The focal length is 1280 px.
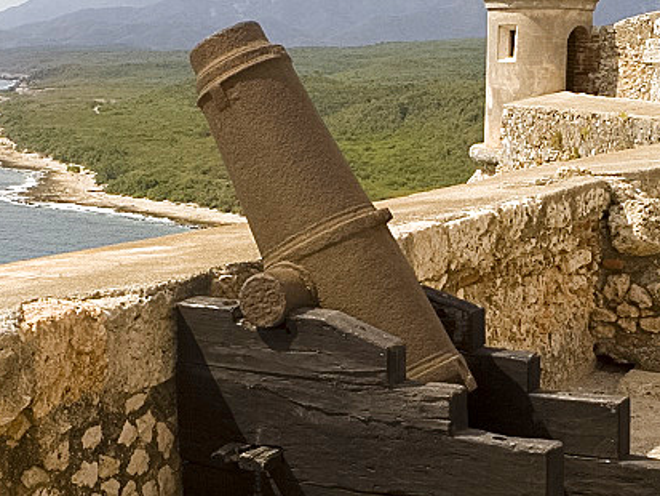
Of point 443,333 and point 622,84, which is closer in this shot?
point 443,333

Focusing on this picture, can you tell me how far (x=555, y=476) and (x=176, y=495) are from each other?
1.05 meters

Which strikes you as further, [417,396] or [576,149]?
[576,149]

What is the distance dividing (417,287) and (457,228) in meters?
1.49

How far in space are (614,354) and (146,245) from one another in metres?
2.77

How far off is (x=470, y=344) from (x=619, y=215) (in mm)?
2783

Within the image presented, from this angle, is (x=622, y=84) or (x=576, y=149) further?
(x=622, y=84)

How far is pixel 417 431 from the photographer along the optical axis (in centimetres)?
305

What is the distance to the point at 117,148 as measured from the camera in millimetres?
70124

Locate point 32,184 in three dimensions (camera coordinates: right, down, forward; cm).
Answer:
(-1459, -309, 6202)

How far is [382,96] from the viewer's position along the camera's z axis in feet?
255

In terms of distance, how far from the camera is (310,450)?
3.20 meters

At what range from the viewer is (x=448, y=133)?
57.8 m

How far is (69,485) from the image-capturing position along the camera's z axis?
10.1 feet

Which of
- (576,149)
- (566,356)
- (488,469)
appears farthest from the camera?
(576,149)

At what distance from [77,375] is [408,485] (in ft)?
2.73

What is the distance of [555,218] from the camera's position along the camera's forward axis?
5690mm

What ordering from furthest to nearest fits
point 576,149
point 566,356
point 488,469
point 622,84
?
point 622,84 → point 576,149 → point 566,356 → point 488,469

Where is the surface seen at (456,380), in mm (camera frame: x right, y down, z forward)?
(324, 341, 3353)

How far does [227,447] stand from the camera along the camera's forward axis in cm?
328

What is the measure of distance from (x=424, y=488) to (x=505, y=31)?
16034 mm

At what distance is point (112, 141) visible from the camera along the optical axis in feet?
242

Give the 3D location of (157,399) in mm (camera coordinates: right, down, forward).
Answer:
(-453, 396, 3343)
